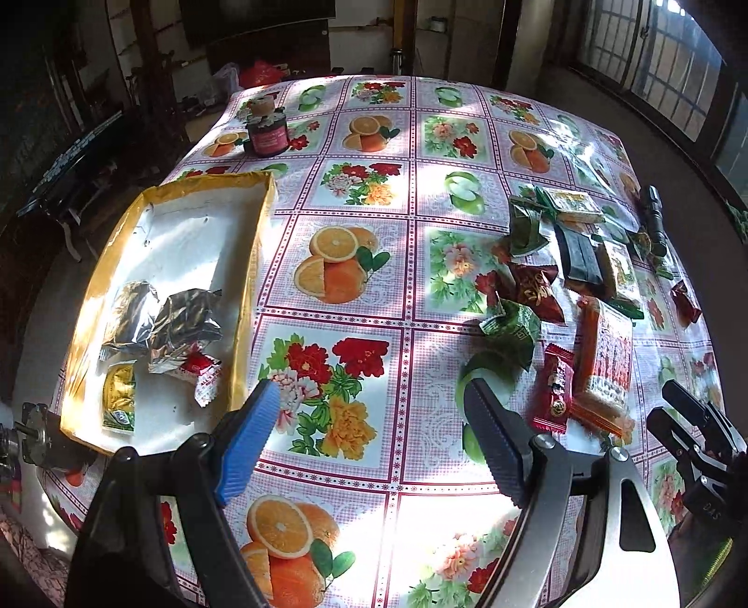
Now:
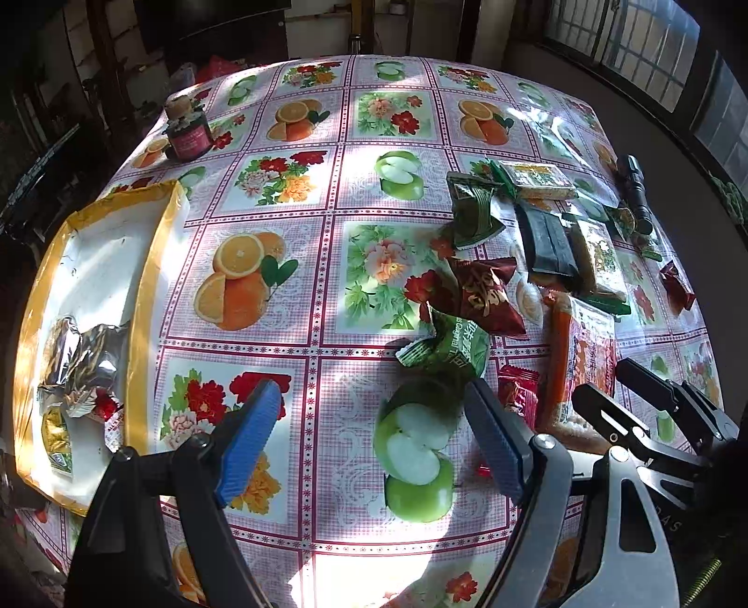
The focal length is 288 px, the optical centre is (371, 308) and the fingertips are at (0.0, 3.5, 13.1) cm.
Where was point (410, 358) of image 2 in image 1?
[488, 328]
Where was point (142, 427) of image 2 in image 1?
[242, 382]
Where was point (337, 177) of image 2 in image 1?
[414, 189]
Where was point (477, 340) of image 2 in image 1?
[532, 321]
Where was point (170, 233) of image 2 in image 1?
[268, 217]
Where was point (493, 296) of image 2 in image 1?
[543, 291]
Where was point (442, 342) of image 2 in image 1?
[510, 319]
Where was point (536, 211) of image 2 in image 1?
[571, 231]
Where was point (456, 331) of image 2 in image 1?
[519, 312]
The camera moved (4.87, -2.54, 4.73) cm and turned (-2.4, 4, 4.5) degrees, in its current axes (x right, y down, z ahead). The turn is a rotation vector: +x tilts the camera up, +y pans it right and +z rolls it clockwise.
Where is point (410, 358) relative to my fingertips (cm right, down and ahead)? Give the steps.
In image 1: (488, 328)
Lens distortion: too large to triangulate
Depth ≈ 14.7 cm
Right of the camera = (x − centre x) × depth ÷ focal length = (410 − 371) × 14.7 ÷ 288 = 2.0 cm
Down from the camera = (y − centre y) × depth ÷ focal length = (358 − 308) × 14.7 ÷ 288 = 2.6 cm
From the fingertips = (right, down, depth) − fingertips = (2.0, 2.6, 14.7) − (0.0, 3.5, 13.1) = (2.0, -0.9, 1.6) cm
If I closed now, would that point be between the fingertips? no
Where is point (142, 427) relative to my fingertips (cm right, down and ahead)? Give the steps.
In image 1: (242, 382)
Lens distortion: too large to triangulate
Depth ≈ 12.9 cm
Right of the camera ≈ -14.7 cm
Down from the camera ≈ 7.6 cm
From the fingertips = (right, down, depth) − fingertips = (-14.7, 7.6, 12.9) − (0.0, 3.5, 13.1) = (-14.7, 4.1, -0.2) cm
If I closed now, would that point be between the fingertips? no
